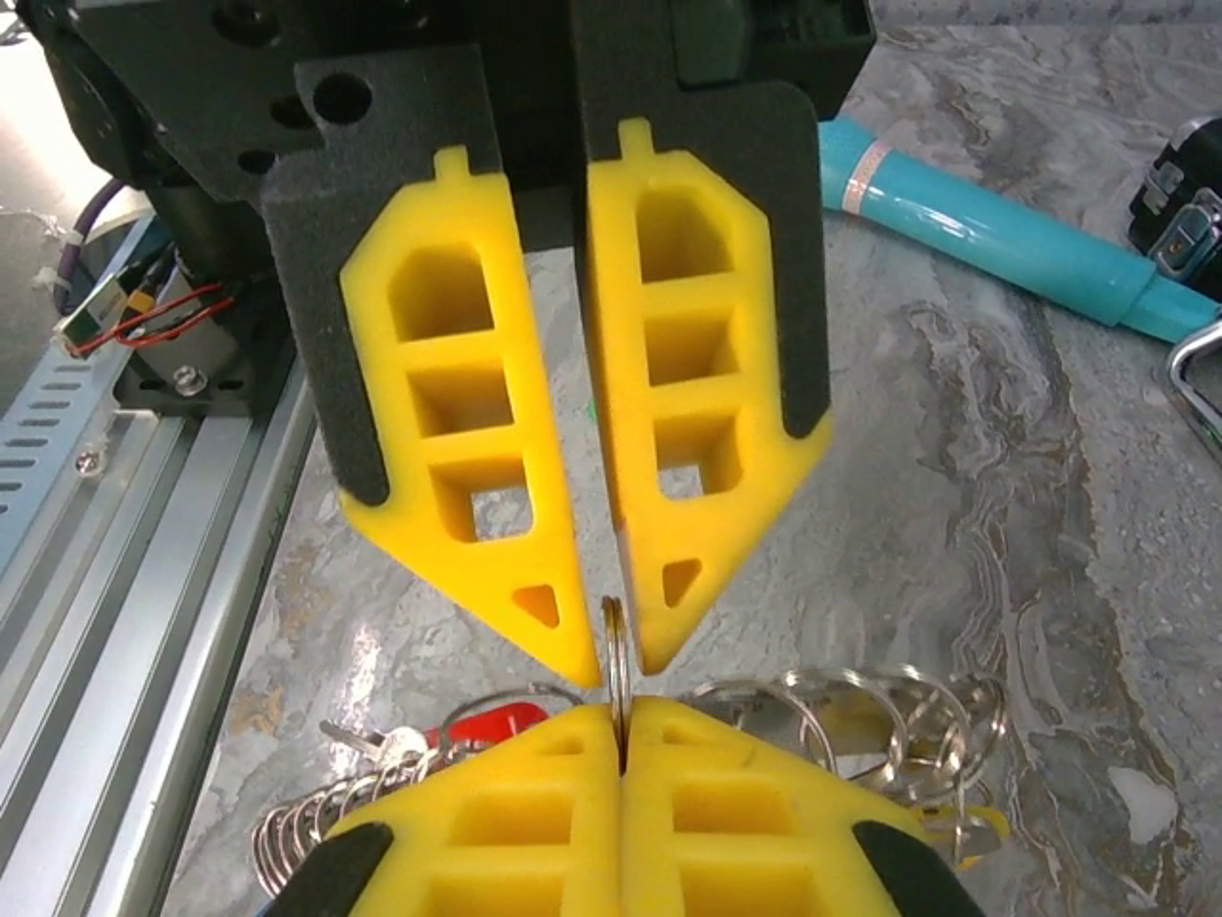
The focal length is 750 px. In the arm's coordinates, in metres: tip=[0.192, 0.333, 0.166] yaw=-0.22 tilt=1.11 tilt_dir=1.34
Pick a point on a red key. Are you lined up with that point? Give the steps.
Red key: at (485, 725)
Where the gripper would land if lowered straight down: (610, 912)
Gap right in the picture ≈ -0.039 m
Gap up in the picture ≈ 0.051 m
Picture right, in the arm's axes = (cos(yaw), sin(yaw)) = (cos(-0.22), sin(-0.22)) = (0.976, -0.218)
Picture up, in the arm's axes = (-sin(yaw), cos(yaw)) = (0.218, 0.976)
Move = gap right × picture right + gap up × picture up = -0.039 × (0.976, -0.218) + 0.051 × (0.218, 0.976) = (-0.027, 0.058) m
Goal = tip + move = (0.192, 0.333) + (-0.027, 0.058) = (0.165, 0.391) m
Distance to move = √((-0.027)² + 0.058²) = 0.064 m
Lined up (within 0.02 m)? 0.064 ≥ 0.02, so no
